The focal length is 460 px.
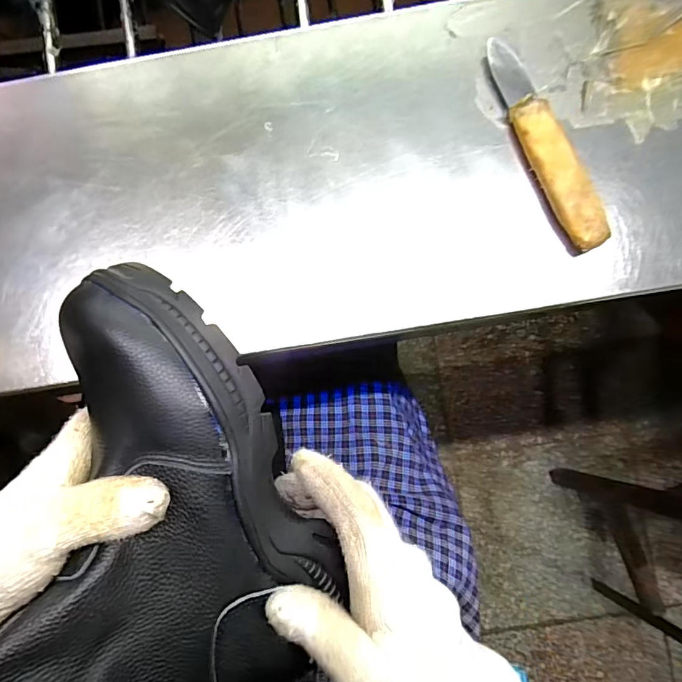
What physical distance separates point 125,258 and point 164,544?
0.21 meters

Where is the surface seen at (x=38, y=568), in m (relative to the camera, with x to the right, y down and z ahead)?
(-0.145, 0.109, 0.190)

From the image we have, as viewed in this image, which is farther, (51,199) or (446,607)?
(51,199)

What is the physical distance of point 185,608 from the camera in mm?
211

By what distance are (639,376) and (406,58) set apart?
1.01 metres

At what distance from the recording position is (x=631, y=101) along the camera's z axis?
1.249ft

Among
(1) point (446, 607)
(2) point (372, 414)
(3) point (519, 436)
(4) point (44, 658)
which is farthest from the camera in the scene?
(3) point (519, 436)

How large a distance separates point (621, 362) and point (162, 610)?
46.43 inches

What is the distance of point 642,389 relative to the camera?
1109 millimetres

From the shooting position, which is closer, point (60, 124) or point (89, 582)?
point (89, 582)

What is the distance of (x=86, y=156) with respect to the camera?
1.114 ft

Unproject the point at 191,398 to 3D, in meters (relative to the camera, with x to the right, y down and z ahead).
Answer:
(-0.079, 0.031, 0.227)

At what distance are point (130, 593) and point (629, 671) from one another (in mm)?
1252

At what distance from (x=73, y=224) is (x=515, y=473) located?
1010 mm

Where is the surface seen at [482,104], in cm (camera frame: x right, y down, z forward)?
(9.9, -16.9, 37.3)

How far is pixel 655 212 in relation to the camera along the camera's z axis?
1.236ft

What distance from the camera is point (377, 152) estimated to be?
0.36 meters

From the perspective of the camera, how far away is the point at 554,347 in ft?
3.69

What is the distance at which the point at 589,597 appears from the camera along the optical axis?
104.8 cm

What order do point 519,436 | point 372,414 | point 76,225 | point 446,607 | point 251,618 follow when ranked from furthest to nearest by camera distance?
point 519,436
point 372,414
point 76,225
point 446,607
point 251,618

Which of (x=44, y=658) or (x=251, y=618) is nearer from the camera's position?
(x=44, y=658)

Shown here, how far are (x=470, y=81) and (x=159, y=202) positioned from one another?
24.7cm

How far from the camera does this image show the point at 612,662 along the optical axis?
40.41 inches
